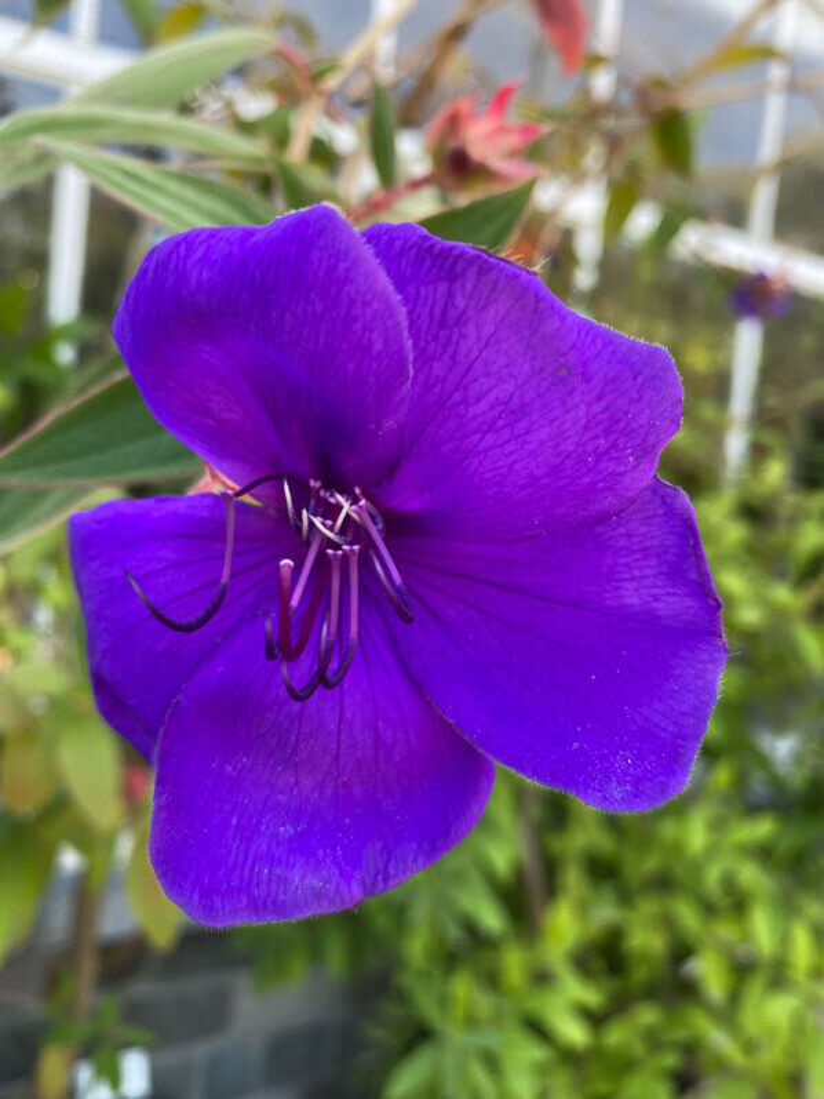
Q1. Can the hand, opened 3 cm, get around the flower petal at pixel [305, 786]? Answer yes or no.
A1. No.

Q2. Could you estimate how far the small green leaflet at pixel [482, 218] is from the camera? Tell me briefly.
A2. The depth is 22.3 cm.

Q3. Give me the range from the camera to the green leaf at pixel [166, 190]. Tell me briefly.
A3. That's 22.6 cm.

